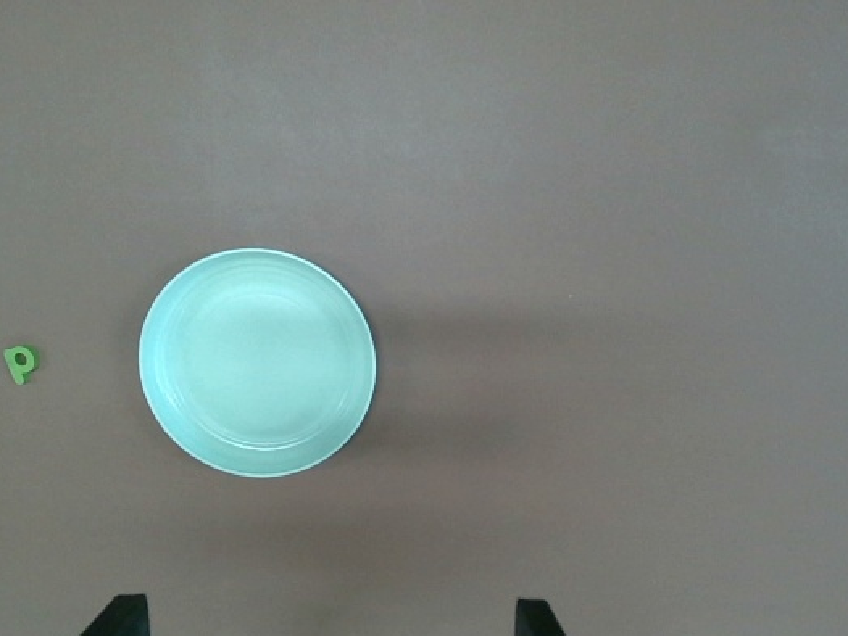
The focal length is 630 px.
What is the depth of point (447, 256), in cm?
52.4
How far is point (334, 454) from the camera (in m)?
0.56
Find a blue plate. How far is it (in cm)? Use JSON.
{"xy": [255, 345], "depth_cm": 54.1}
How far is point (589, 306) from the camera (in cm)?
53.3
